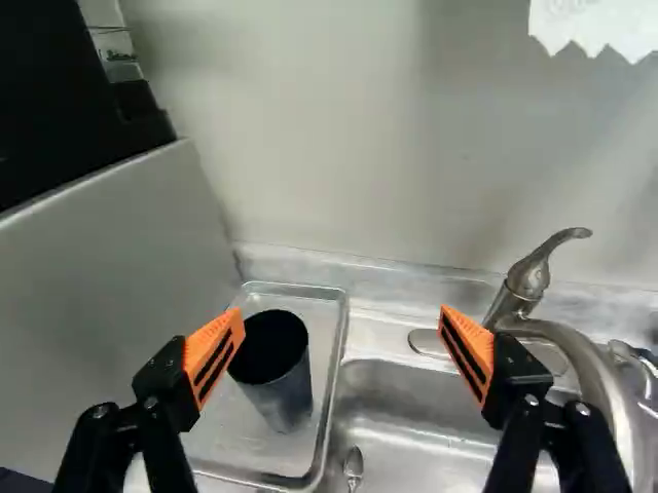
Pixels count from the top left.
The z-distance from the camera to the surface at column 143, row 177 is 28.0 centimeters.
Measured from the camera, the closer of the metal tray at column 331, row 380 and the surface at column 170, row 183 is the surface at column 170, row 183.
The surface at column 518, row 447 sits 8.7 centimeters from the camera.
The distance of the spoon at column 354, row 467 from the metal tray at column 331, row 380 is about 21.0 centimeters.
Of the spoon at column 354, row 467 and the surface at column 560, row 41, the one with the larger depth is the spoon at column 354, row 467.
